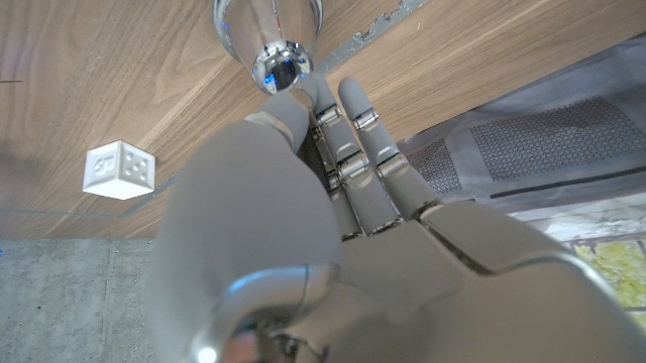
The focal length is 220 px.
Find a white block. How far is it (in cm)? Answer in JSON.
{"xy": [119, 168], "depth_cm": 28.3}
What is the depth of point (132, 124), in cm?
27.2
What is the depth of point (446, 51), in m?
0.266
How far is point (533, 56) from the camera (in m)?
0.304
